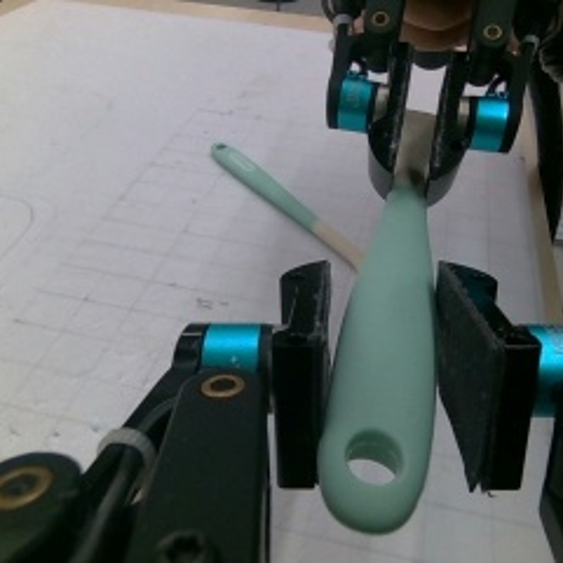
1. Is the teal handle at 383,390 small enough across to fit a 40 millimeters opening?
Yes.
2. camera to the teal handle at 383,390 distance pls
Around 74 millimeters.
